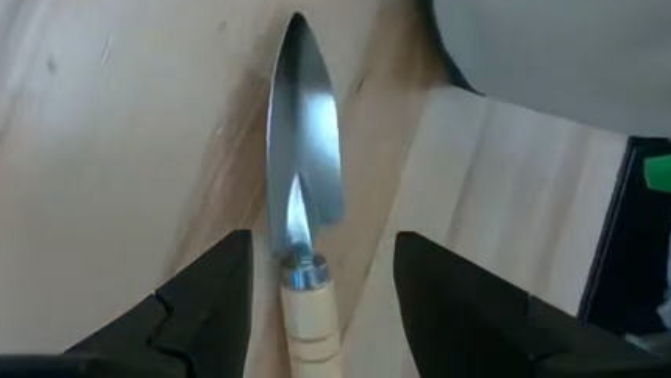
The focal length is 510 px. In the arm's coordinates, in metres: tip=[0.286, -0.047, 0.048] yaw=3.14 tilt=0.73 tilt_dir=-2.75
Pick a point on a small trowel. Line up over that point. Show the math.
Small trowel: pixel (303, 216)
Where the gripper would land: (216, 220)
Error right in the image ≈ 0.026 m
Error up in the image ≈ -0.002 m
Image right, in the arm's axes = (cos(yaw), sin(yaw)) = (cos(3.14), sin(3.14)) = (-1.000, 0.002)
Image up, in the arm's axes = (-sin(yaw), cos(yaw)) = (-0.002, -1.000)
Move = error right × image right + error up × image up = 0.026 × (-1.000, 0.002) + (-0.002) × (-0.002, -1.000) = (-0.026, 0.002) m
Goal = tip + move = (0.286, -0.047) + (-0.026, 0.002) = (0.260, -0.045) m
Length of the move = √((-0.026)² + 0.002²) = 0.026 m
Already lined up (within 0.02 m)? 0.026 ≥ 0.02, so no
